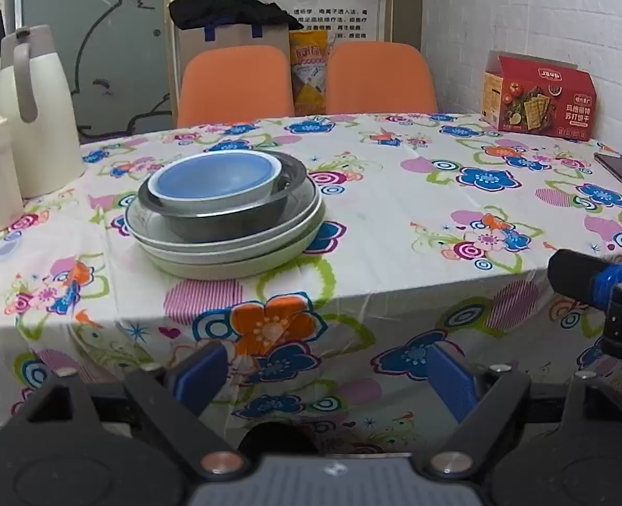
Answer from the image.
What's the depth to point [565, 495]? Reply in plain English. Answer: Point [565, 495] is at a depth of 0.043 m.
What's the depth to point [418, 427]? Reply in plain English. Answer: Point [418, 427] is at a depth of 0.388 m.
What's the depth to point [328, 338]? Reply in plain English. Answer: Point [328, 338] is at a depth of 0.301 m.
